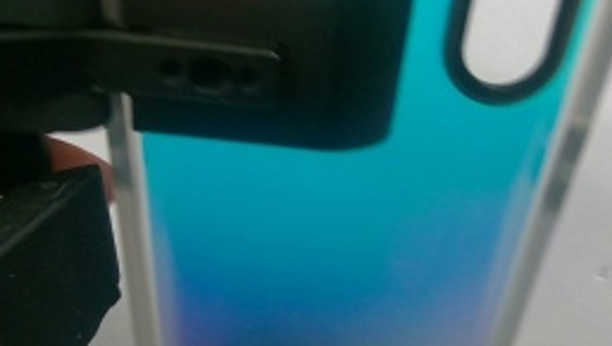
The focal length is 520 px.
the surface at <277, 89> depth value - 0.06 m.
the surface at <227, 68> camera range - 0.06 m.
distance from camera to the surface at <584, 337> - 0.17 m.
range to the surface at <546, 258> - 0.20 m.
